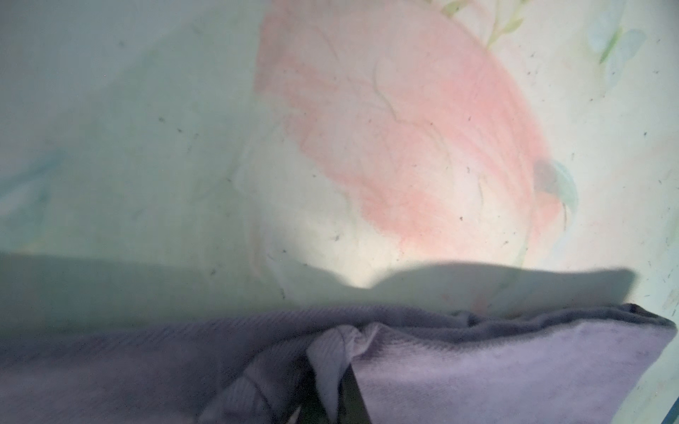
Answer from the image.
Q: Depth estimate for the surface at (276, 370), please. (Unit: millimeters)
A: 83 mm
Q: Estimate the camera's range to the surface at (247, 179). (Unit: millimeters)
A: 71 mm
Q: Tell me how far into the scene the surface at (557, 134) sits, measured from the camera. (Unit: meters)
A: 0.116 m
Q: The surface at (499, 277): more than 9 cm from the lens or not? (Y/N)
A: Y
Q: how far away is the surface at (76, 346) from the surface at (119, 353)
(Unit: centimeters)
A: 1.0 cm
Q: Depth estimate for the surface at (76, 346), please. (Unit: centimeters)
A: 6.5 cm
